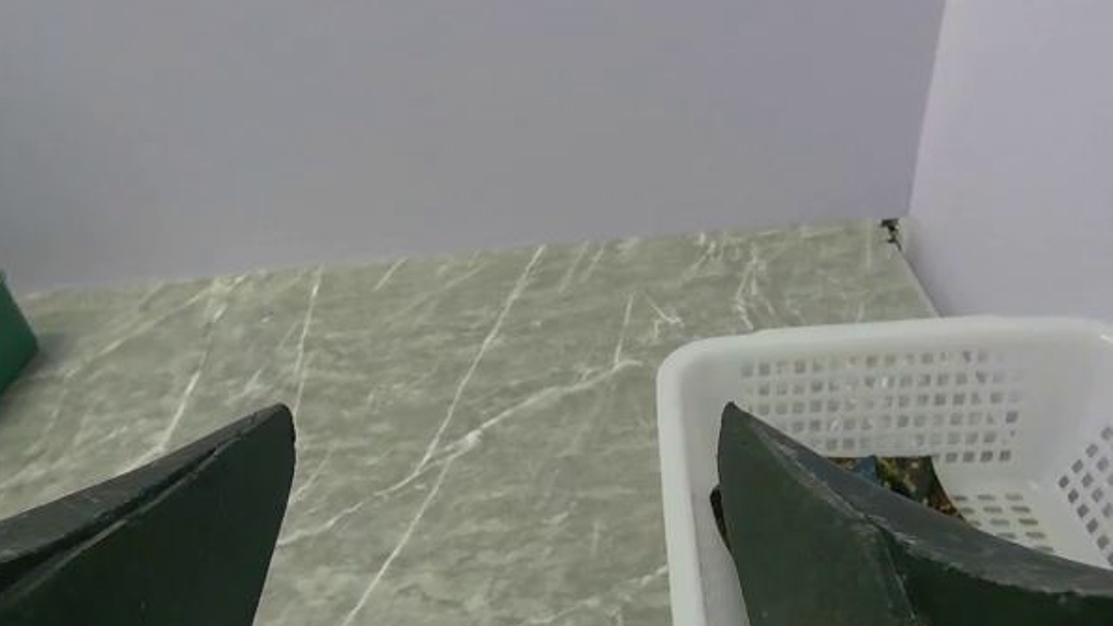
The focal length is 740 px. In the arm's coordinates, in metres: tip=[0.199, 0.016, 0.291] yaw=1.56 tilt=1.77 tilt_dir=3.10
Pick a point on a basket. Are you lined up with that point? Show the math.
Basket: at (1003, 398)
Where the gripper would land if lowered straight down: below the image
Offset right in the image ≈ 0.249 m
Offset up in the image ≈ 0.213 m
Image right, in the arm's axes = (cos(yaw), sin(yaw)) = (cos(1.56), sin(1.56)) = (0.011, 1.000)
Image up, in the arm's axes = (-sin(yaw), cos(yaw)) = (-1.000, 0.011)
Move = offset right * image right + offset up * image up = 0.249 * (0.011, 1.000) + 0.213 * (-1.000, 0.011) = (-0.210, 0.251) m
Target = tip + move = (0.199, 0.016) + (-0.210, 0.251) = (-0.011, 0.267) m
Distance to move = sqrt((-0.210)^2 + 0.251^2) = 0.327 m
Lined up (within 0.02 m)? 0.327 >= 0.02, so no
